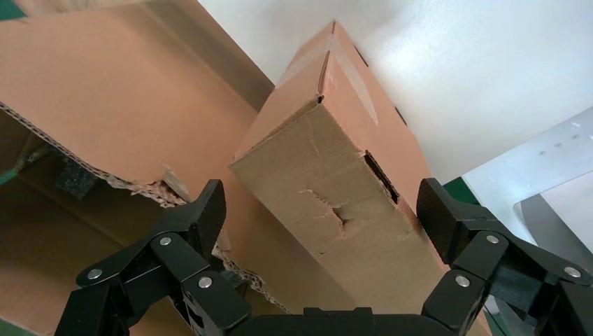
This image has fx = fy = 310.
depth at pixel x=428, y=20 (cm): 30
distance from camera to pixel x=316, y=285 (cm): 32
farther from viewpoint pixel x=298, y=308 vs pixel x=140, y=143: pixel x=298, y=308
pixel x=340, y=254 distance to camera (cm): 16
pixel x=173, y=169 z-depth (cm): 25
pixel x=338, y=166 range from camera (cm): 13
